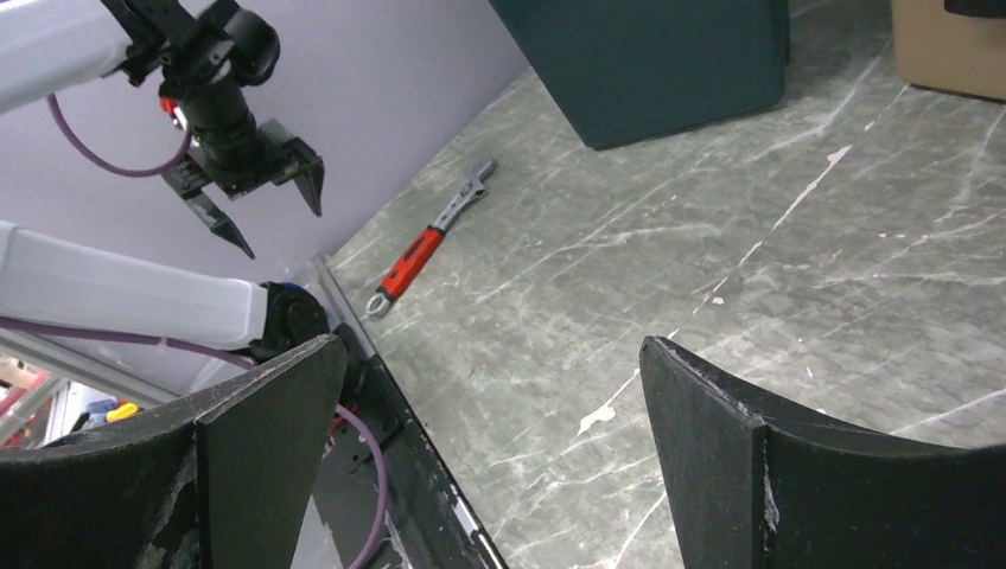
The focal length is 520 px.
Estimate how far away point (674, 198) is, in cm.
49.1
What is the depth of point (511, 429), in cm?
43.5
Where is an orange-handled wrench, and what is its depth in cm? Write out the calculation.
Position in the image: (416, 254)
Endpoints: (374, 316), (492, 159)
Apparent size = √((492 − 374)² + (316 − 159)²) = 196 px
Physical size ≈ 25.1 cm
Distance from the camera = focal length × physical size / apparent size = 520 × 25.1 / 196 = 66.6 cm
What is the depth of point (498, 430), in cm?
44.0
